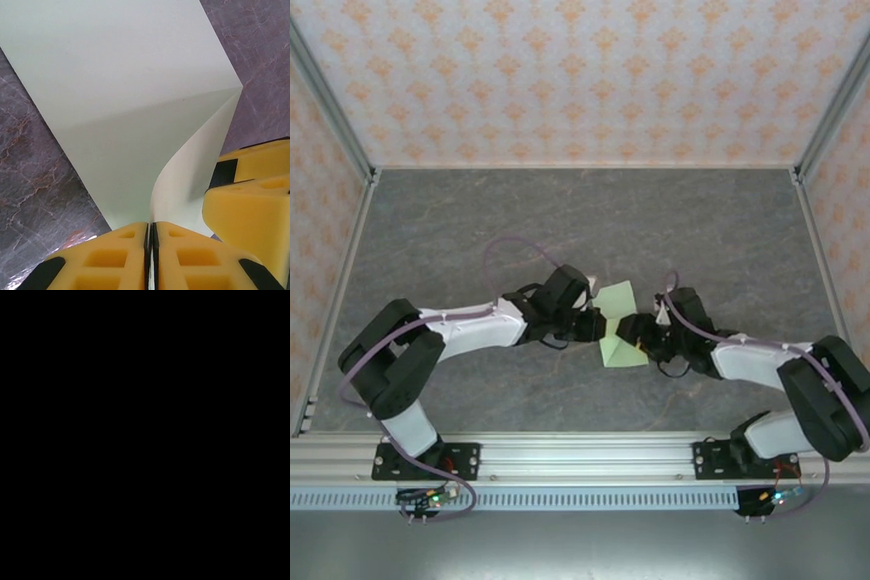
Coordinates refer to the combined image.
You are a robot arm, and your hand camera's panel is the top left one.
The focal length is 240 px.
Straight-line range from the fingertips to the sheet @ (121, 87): 80 mm.
